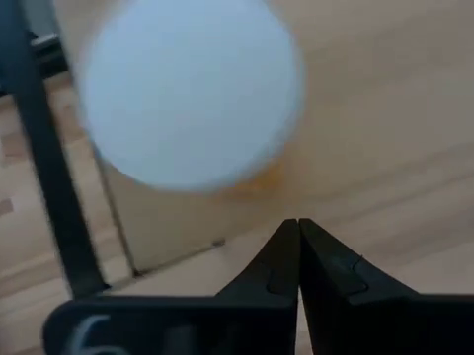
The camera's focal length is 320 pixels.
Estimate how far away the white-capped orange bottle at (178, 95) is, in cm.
6.2
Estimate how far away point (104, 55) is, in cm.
6.1
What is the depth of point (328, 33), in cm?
13.0
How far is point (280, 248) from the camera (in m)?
0.081
